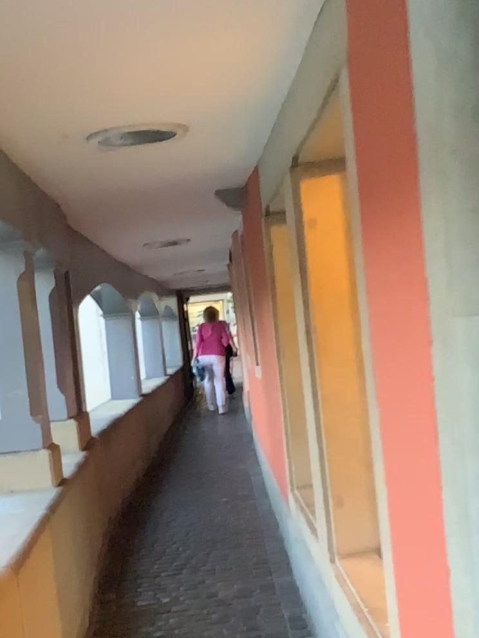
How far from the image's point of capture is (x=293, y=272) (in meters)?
3.65

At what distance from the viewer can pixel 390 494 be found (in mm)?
2061

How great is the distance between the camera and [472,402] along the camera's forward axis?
150 cm

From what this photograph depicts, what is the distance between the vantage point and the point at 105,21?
2.35 meters

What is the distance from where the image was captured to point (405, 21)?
65.4 inches

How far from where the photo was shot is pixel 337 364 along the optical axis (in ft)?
11.4

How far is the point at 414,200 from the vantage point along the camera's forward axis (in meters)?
1.76

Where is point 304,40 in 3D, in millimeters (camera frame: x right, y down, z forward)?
(163, -703, 2689)

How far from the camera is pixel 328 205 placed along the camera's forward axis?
3420mm

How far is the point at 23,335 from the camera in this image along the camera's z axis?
15.2 feet

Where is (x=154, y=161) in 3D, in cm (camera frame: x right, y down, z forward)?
(-36, -66, 444)

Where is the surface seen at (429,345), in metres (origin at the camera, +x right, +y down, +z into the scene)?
(0.29, 0.04, 1.57)
